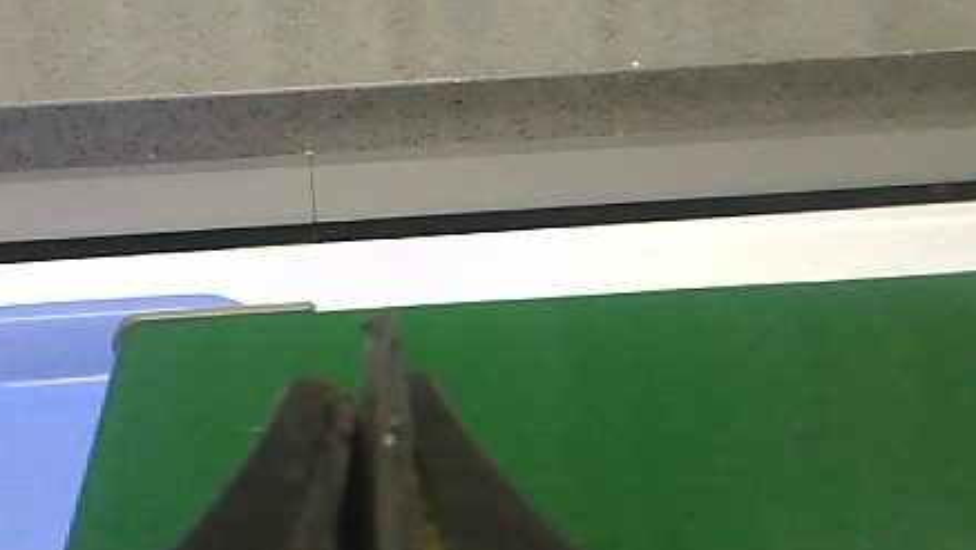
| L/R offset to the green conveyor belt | 16 cm right. |
